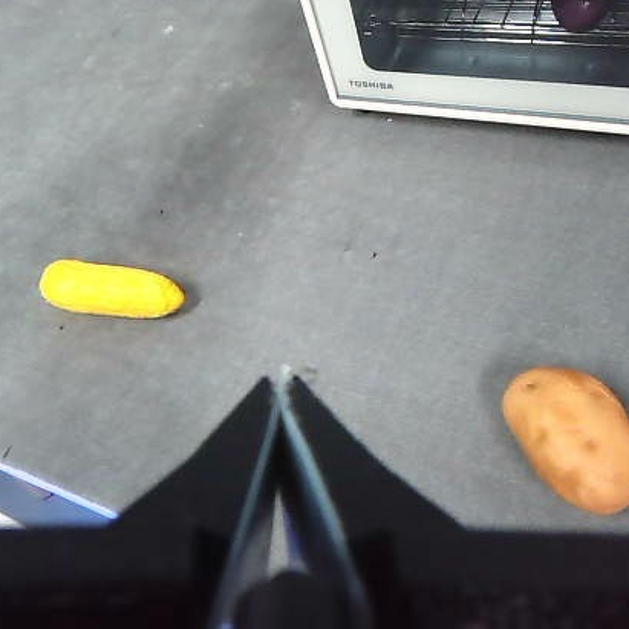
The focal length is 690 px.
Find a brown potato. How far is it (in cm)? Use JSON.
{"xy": [576, 438], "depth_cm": 38.2}
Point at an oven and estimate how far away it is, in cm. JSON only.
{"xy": [530, 9], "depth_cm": 48.0}
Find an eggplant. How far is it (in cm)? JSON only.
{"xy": [576, 3], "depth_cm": 46.2}
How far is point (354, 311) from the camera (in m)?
0.531
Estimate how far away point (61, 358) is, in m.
0.581
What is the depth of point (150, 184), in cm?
67.4
